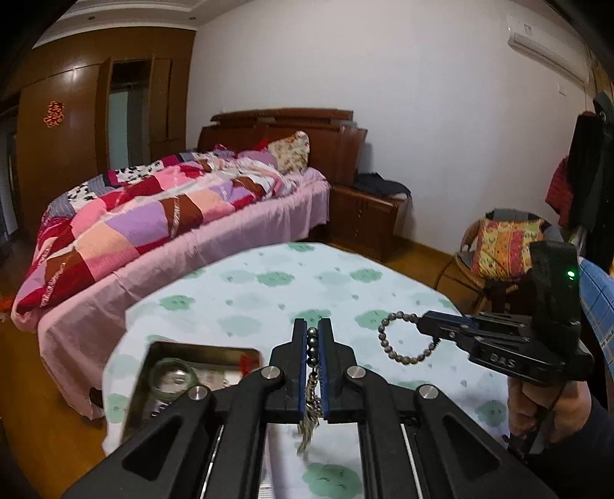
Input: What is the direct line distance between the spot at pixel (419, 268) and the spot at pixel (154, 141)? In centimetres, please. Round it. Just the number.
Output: 346
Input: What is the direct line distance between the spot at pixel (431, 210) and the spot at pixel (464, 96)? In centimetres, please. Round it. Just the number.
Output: 101
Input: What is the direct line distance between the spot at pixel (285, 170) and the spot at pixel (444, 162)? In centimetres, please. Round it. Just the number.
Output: 123
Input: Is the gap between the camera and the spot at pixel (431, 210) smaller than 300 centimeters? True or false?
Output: true
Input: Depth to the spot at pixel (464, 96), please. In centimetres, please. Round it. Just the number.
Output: 115
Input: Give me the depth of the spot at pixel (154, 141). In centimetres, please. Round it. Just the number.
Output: 236
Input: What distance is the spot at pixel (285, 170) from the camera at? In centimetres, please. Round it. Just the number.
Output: 166
